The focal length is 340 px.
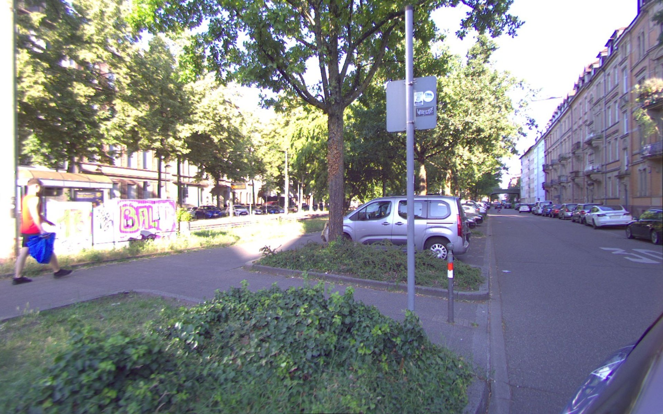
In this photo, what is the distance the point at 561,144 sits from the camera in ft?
205

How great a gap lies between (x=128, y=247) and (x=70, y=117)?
42.0 ft

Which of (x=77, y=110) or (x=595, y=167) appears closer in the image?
(x=77, y=110)

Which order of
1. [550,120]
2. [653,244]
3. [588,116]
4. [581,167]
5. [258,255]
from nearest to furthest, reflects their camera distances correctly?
[258,255], [653,244], [588,116], [581,167], [550,120]

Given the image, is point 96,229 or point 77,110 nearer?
point 96,229

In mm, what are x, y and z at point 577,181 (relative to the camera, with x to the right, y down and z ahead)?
(35494, -2911, 48483)

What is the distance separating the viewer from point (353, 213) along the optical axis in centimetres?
1018

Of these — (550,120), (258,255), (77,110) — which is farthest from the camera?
(550,120)

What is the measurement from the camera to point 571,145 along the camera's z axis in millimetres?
54966

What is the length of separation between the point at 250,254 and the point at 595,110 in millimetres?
49560

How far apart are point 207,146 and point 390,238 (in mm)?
26223

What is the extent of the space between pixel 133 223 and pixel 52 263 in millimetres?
3188

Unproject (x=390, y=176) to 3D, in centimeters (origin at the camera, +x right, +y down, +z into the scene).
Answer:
(480, -196, 2607)

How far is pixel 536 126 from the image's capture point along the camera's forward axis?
27829 millimetres

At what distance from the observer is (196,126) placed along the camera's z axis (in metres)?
24.1

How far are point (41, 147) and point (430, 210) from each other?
1917cm

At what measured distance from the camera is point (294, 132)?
26.5 m

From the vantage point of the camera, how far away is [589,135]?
4044 centimetres

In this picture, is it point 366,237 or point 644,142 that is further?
point 644,142

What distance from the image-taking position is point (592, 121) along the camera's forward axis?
42.8 m

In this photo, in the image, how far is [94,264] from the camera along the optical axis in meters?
7.82

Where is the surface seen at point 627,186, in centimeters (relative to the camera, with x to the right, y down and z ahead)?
(2809, -149, 3203)

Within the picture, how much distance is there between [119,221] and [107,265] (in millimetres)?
1709
